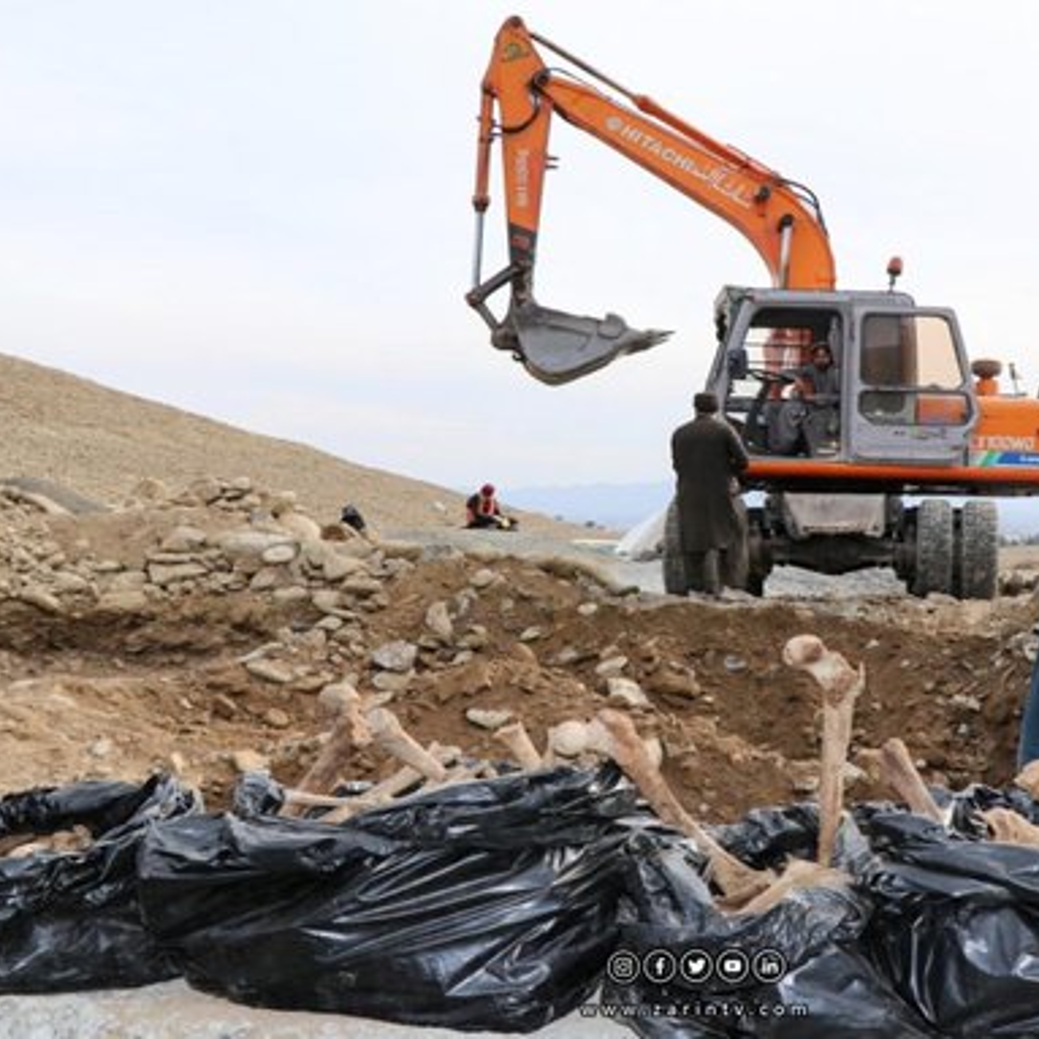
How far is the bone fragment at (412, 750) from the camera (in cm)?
335.0
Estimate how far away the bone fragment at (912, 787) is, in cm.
311.1
